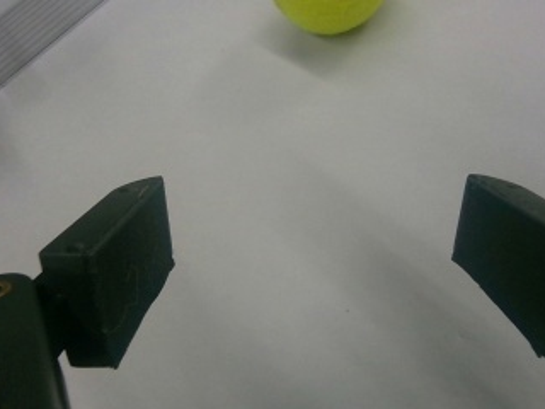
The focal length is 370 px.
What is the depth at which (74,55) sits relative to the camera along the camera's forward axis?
0.934 ft

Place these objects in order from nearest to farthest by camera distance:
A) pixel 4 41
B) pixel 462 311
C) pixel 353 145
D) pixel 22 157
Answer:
pixel 462 311 → pixel 353 145 → pixel 22 157 → pixel 4 41

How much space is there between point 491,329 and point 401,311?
0.03m

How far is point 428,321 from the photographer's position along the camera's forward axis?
0.13 meters

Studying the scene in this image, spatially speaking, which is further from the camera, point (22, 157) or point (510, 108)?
point (22, 157)

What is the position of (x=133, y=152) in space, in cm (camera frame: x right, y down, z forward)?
(-8.0, -3.0, 21.8)

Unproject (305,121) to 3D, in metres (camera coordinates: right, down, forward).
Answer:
(0.017, -0.042, 0.190)

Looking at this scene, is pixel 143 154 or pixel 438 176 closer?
pixel 438 176

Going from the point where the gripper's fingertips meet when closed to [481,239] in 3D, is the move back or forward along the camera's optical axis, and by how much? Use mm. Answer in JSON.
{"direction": "back", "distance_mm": 24}

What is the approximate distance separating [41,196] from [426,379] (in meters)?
0.23

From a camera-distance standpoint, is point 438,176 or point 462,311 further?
point 438,176

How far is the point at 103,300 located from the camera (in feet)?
0.23

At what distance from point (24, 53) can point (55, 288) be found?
316mm

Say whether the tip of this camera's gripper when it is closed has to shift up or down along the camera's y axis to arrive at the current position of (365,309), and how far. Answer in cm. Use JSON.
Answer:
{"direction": "down", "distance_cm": 3.4}

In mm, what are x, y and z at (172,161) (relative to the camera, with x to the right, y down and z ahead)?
(-54, -24, 206)

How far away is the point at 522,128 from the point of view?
0.15 meters

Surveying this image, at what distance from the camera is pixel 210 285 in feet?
0.54

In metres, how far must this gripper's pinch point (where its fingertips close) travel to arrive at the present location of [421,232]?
0.06

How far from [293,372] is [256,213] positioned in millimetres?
71

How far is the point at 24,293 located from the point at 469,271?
0.322 ft

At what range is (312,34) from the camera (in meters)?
0.22

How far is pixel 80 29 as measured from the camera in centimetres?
29.9

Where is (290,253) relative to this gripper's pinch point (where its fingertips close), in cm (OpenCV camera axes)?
(-0.5, 1.5, 4.9)

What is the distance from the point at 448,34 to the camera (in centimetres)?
18.6

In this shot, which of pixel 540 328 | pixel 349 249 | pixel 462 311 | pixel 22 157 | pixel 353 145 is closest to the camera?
pixel 540 328

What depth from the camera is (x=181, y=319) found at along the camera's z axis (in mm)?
162

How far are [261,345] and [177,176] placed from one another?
9.9cm
